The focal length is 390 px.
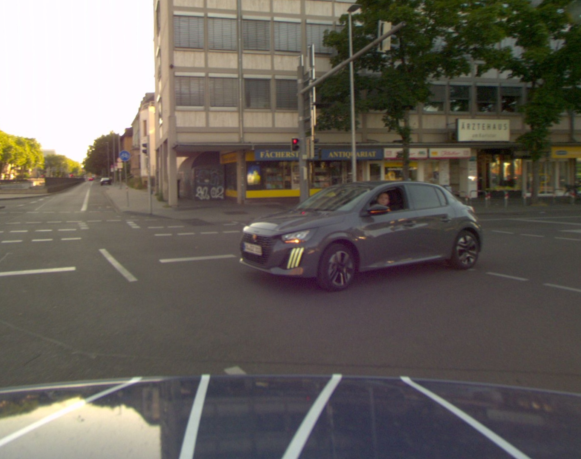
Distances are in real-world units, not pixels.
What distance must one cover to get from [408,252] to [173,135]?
15.3m

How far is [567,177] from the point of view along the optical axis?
28810 mm

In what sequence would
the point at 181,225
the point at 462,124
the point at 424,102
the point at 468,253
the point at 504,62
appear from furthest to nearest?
1. the point at 462,124
2. the point at 424,102
3. the point at 504,62
4. the point at 181,225
5. the point at 468,253

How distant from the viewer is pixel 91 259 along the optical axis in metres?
7.54

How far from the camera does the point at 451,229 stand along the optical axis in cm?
652

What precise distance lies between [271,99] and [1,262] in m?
16.0

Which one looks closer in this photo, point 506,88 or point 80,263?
point 80,263

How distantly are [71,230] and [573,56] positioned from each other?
2105 cm

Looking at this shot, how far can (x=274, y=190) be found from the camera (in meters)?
21.5

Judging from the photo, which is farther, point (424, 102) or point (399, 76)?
point (424, 102)

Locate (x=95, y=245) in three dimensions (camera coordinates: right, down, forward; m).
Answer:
(-4.97, 0.45, 9.15)

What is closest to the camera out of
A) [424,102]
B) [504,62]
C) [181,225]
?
[181,225]

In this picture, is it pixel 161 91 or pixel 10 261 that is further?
pixel 161 91

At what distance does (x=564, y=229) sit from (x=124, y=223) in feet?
47.8

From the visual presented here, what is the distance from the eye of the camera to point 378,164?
23276mm

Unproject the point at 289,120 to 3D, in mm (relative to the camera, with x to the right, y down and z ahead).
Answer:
(-183, -5865, 20773)

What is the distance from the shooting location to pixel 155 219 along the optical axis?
1536 centimetres

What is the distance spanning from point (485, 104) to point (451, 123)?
250cm

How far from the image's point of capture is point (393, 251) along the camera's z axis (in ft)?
19.3

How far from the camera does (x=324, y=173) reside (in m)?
22.6

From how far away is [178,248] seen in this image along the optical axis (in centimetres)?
909

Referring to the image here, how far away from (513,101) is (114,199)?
28.9 metres

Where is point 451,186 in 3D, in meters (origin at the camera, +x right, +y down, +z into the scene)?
(9.65, -2.92, 27.17)
